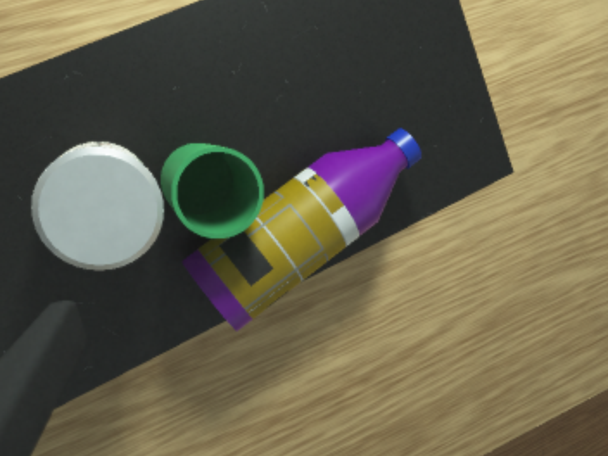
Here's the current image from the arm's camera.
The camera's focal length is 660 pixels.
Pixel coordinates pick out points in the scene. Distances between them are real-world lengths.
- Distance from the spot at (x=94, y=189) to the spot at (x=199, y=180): 0.13 m
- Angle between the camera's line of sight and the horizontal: 72°
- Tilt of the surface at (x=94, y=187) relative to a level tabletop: 0°
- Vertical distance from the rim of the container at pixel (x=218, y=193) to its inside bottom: 0.09 m
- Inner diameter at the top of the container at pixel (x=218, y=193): 0.05 m
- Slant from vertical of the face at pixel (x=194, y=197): 90°
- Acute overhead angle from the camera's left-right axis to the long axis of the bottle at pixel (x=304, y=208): 35°
